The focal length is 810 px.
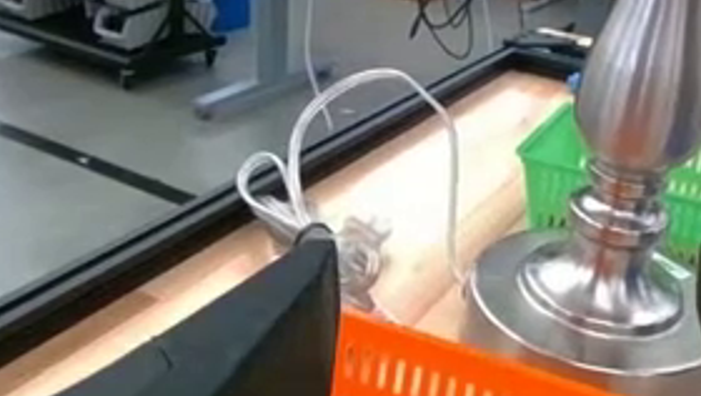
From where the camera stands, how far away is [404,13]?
350.3cm

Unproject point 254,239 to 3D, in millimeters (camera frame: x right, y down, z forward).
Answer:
(-52, 22, 465)

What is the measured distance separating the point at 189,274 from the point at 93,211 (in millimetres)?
1660

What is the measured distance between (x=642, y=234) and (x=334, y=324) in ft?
0.904

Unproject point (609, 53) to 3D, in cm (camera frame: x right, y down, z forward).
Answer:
(10.7, -5.9, 32.2)

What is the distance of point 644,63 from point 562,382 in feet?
0.425

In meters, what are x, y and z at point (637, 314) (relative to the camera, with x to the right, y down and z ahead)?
(0.126, 0.052, 0.349)

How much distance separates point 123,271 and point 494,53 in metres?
0.480

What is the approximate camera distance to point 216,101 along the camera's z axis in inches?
102.77

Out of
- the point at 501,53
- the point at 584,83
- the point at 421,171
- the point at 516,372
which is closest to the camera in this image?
the point at 516,372

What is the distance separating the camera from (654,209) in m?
0.349

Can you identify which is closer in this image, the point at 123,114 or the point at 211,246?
the point at 211,246

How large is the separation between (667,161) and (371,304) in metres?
0.163

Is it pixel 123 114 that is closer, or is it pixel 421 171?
pixel 421 171

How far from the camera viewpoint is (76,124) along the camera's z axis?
2.437 meters

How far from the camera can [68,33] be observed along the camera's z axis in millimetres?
2917

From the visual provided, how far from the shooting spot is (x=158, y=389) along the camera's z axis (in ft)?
0.225

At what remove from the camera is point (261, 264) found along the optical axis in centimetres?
44.4

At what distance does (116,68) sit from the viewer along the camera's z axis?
110.46 inches

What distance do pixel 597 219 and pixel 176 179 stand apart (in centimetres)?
190.1

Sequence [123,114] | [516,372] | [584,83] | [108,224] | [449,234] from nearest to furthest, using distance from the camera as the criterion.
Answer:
[516,372] < [584,83] < [449,234] < [108,224] < [123,114]

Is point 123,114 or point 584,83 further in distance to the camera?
point 123,114

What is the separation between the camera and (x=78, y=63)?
2.878 m
